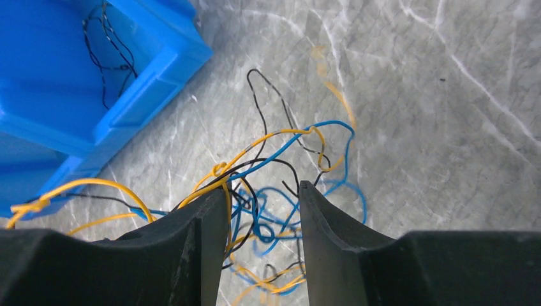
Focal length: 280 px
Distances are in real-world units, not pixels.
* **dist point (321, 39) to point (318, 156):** 0.094 metres
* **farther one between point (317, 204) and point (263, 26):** Point (263, 26)
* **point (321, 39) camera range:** 0.221 metres
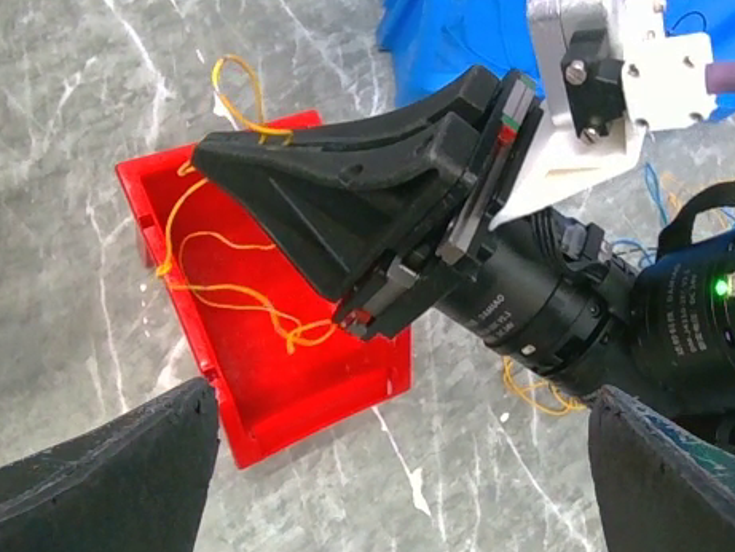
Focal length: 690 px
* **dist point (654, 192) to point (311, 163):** 0.431 metres
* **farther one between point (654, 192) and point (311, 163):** Point (654, 192)
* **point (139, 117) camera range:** 0.473 metres
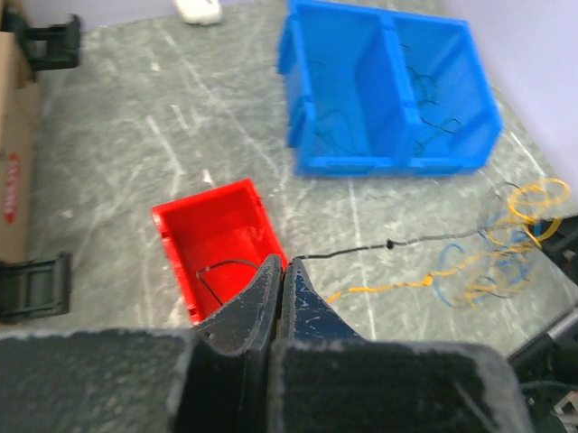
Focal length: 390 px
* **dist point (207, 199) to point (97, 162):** 0.175 metres
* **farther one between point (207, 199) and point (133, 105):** Point (133, 105)
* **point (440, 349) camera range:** 0.033 metres
